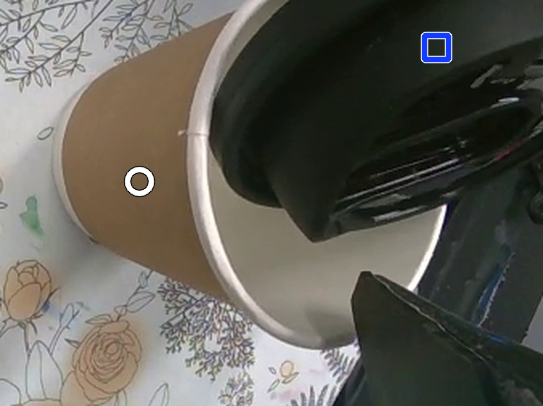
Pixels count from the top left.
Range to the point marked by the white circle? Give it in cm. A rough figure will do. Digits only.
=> 14
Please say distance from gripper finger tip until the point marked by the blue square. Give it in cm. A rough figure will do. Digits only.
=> 8
